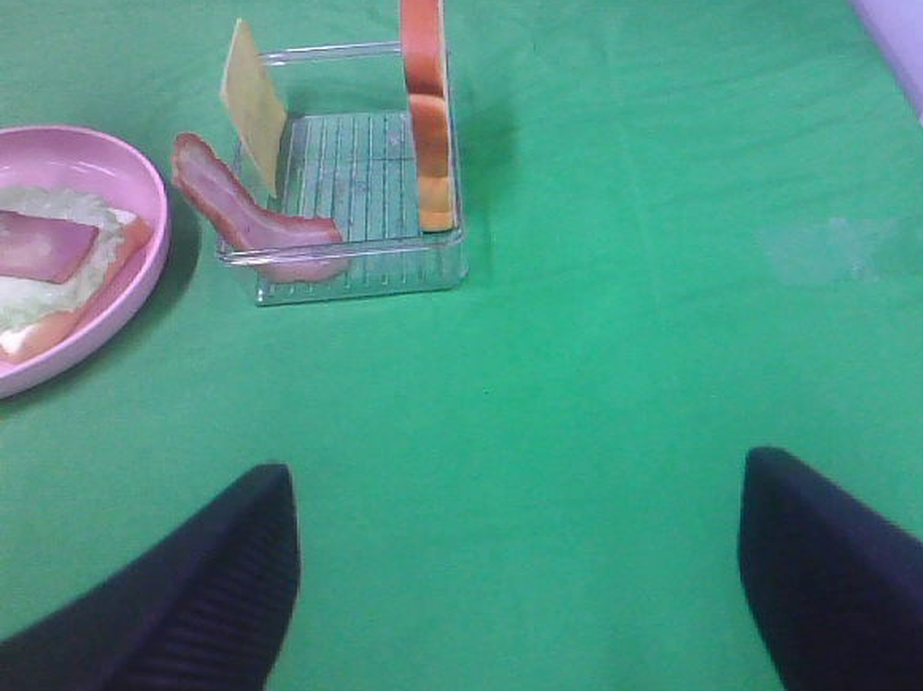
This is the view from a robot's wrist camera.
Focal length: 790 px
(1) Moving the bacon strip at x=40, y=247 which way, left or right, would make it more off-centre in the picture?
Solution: Left.
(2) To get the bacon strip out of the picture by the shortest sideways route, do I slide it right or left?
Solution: Left.
